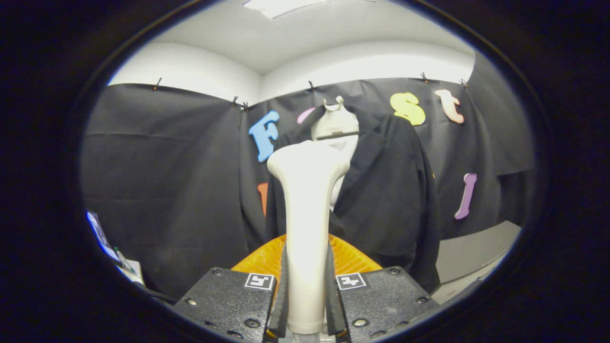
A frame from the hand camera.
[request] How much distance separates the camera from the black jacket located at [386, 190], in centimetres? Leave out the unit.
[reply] 29.4
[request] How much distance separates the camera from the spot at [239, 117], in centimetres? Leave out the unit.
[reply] 103.1
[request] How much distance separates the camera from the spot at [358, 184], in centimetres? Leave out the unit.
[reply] 31.6
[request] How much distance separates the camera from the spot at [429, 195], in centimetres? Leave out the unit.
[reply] 27.4
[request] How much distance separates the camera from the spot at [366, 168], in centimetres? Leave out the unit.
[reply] 30.8
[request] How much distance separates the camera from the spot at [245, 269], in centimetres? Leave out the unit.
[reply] 7.2
